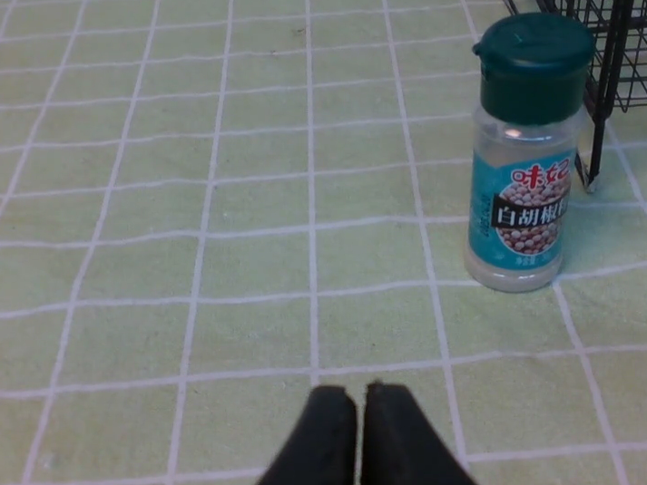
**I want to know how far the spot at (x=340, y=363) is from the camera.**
Approximately 29.9 centimeters

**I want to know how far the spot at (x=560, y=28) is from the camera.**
Approximately 26.7 centimeters

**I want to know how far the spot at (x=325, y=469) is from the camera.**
Approximately 9.0 centimeters

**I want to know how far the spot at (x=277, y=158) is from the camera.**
Approximately 39.8 centimeters

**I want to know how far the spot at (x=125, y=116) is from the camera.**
Approximately 43.6 centimeters

